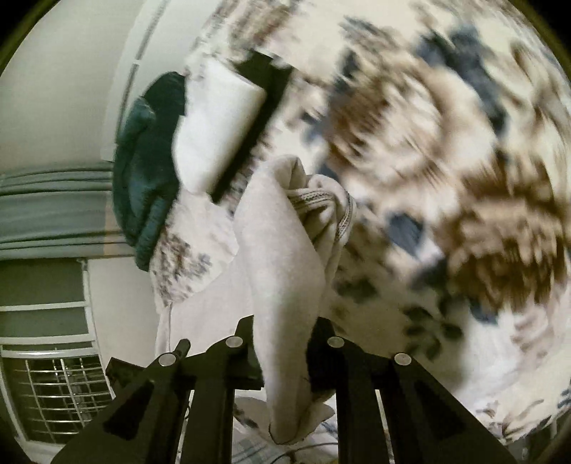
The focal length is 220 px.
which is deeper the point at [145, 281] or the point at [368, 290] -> point at [145, 281]
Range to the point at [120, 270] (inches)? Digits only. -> 45.9
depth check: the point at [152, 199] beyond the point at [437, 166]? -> yes
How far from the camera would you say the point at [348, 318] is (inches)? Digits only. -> 8.9
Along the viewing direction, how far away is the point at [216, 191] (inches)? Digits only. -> 16.5
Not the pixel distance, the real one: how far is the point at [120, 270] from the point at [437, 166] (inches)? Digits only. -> 63.8
